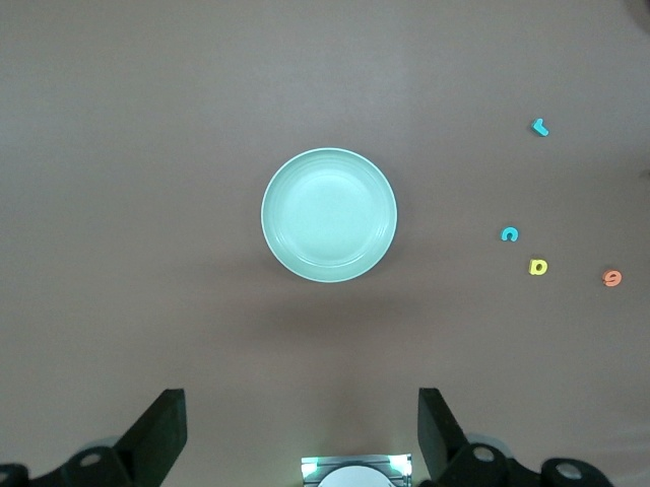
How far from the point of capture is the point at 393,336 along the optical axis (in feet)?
2.09

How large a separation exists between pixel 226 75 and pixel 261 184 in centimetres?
15.8

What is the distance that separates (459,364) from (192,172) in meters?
0.52

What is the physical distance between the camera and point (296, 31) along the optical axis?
0.54 m

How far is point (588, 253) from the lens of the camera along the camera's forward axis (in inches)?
23.95

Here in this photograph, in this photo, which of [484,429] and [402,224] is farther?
[484,429]

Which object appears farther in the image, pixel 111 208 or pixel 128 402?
pixel 128 402

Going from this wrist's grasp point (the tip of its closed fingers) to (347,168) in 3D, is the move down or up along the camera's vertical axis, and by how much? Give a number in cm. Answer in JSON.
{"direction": "up", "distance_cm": 17.6}

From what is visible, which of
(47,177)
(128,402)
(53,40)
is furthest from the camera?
(128,402)

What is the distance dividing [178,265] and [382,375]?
1.229 feet

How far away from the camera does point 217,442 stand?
0.68 metres

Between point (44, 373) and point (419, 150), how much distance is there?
2.318ft

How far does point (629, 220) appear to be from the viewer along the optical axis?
0.60 m

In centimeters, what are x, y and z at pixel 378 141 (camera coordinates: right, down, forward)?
(7.3, -15.5, 57.1)

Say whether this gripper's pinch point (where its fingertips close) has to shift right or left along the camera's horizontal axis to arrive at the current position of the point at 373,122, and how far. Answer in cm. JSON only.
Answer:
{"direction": "right", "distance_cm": 7.5}

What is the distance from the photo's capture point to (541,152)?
0.57 metres

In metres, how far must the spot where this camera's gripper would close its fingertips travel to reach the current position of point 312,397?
0.53

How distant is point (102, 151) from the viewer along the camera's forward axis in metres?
0.57

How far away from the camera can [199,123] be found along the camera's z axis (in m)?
0.56

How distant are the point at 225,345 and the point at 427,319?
0.33 metres

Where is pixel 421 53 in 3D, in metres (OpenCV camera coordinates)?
(0.131, -0.271, 0.544)

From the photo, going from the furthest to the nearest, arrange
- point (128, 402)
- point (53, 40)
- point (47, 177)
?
point (128, 402) > point (47, 177) > point (53, 40)

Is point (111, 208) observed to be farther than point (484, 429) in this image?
No

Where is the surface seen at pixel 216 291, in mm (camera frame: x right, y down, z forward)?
(-175, 69, 620)

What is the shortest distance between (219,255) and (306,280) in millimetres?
139

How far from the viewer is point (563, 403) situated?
2.183 feet

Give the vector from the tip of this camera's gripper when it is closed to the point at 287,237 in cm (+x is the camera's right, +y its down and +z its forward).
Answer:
(-5.0, -7.7, 42.7)
